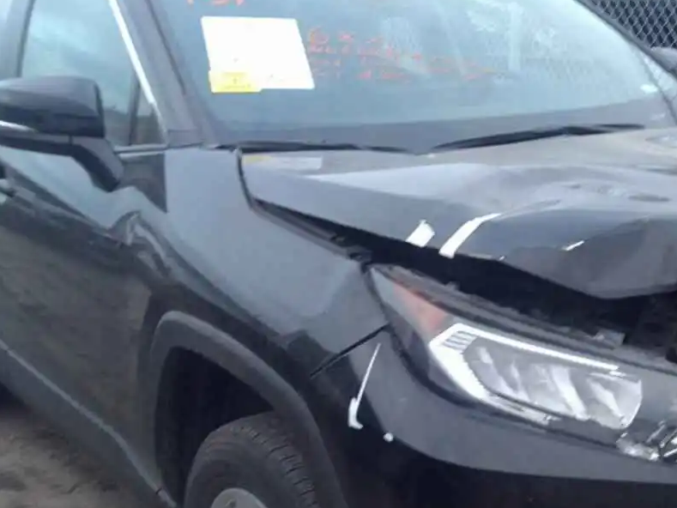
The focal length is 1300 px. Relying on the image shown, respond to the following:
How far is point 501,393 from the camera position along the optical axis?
7.19 feet

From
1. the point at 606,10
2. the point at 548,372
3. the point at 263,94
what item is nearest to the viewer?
the point at 548,372

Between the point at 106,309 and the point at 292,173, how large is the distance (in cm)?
82

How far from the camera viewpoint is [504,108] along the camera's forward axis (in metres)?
3.59

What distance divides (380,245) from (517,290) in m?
0.29

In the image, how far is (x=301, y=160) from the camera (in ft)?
9.83

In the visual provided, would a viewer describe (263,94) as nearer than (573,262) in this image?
No

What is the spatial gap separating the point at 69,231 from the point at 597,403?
1.87 meters

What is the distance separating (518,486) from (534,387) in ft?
0.59

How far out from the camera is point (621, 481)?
2.04m

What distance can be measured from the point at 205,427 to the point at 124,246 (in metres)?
0.49

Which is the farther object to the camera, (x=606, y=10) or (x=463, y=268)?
(x=606, y=10)

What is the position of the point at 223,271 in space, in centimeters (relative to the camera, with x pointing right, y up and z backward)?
(-24, -4, -281)

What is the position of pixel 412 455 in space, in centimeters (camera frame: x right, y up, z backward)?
(13, -34, -221)

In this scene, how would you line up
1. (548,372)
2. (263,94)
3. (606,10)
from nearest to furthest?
(548,372) → (263,94) → (606,10)

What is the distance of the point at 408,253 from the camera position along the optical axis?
2488 millimetres

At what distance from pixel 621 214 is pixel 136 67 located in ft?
5.09

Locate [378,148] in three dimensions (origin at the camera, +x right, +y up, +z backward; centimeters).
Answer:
(10, 26, -326)

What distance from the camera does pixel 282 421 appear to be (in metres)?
2.60

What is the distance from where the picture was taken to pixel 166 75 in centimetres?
334

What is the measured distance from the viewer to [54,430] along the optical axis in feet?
16.2

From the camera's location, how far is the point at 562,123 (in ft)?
11.7
